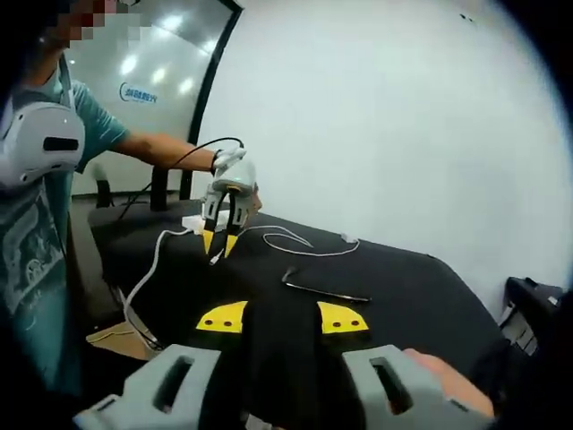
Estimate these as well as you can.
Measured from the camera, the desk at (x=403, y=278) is 15.5 inches away.
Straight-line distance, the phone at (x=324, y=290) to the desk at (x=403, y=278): 9.6 inches.
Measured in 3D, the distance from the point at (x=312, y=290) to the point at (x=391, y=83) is 33.6 inches.
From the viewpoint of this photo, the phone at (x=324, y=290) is 12.3 inches away.
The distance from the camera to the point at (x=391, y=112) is 23.6 inches.
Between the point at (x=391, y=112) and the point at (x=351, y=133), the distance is 8.1 inches.
